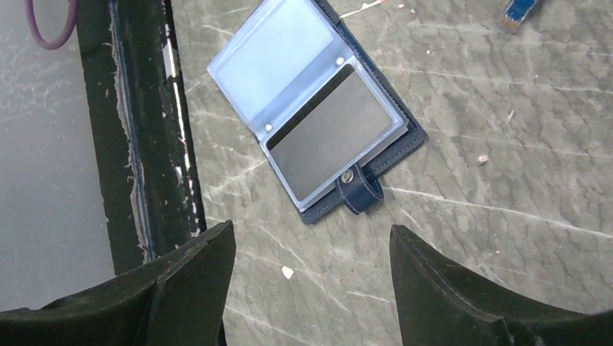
**Question:** Is point (x=60, y=248) further back in the scene than point (x=358, y=88)? True or false?
**Answer:** true

**Question:** How far back from point (x=320, y=298) is point (x=36, y=229) along the optical axis?
**Answer:** about 172 millimetres

**Question:** From the camera's viewpoint, is point (x=104, y=322) closer in than point (x=495, y=217)? True or false?
**Answer:** true

**Question:** Taking depth into account, what's the distance between point (x=358, y=88) and point (x=320, y=298)?
**Answer:** about 151 millimetres

**Question:** depth from camera for point (x=395, y=131)
**Answer:** about 242 millimetres

**Question:** Point (x=36, y=229) to point (x=104, y=322), how far?
**Answer:** about 480 millimetres

